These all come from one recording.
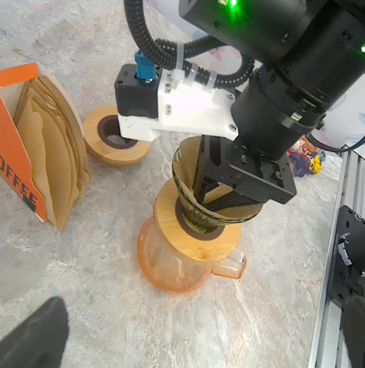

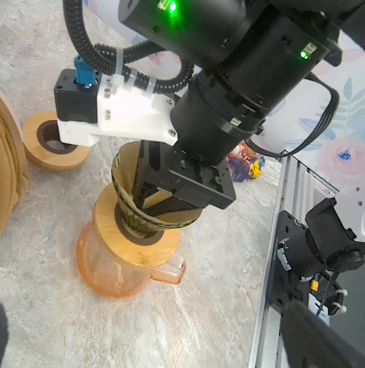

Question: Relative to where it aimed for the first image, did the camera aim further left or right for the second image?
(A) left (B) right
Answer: B

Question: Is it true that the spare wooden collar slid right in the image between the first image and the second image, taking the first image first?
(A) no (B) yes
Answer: A

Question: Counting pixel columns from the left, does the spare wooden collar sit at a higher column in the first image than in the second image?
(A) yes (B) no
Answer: A

